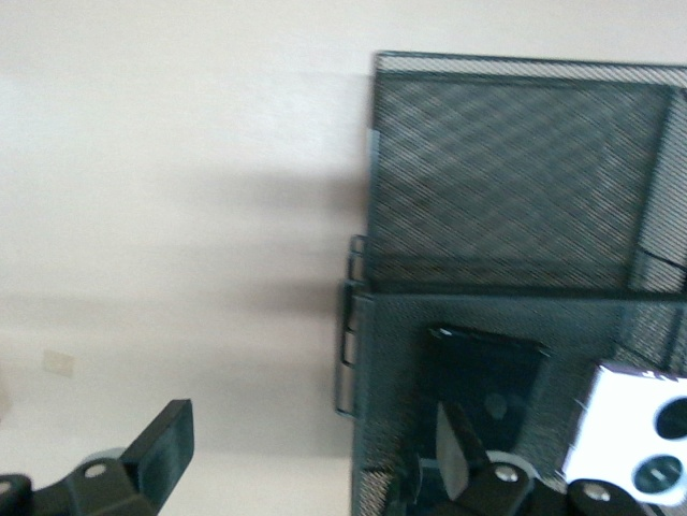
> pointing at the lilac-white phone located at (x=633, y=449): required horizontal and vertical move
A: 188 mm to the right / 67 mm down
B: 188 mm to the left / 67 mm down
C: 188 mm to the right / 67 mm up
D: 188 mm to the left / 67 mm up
A
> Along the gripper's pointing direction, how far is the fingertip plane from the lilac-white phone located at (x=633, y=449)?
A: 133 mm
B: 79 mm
B
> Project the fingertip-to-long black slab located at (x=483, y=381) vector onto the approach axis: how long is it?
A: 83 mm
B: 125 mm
A
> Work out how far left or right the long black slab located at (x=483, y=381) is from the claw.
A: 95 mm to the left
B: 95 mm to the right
B
